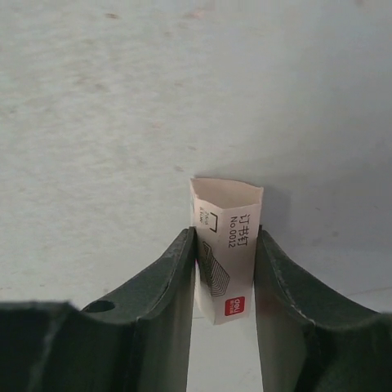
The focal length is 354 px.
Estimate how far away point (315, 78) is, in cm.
12.5
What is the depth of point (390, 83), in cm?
12.3
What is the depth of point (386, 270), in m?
0.154
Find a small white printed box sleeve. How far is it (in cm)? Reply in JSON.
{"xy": [229, 214], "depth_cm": 12.4}
